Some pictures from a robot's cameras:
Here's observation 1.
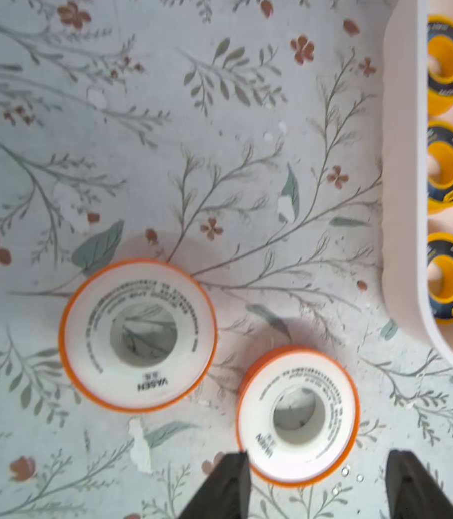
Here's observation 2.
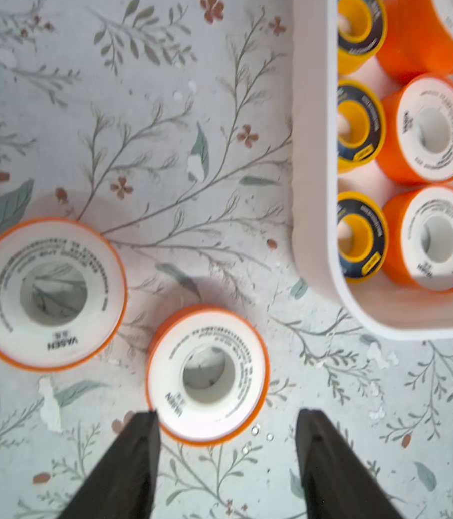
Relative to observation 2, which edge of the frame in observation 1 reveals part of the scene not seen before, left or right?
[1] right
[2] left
2
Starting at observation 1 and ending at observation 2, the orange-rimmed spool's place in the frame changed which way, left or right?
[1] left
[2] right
1
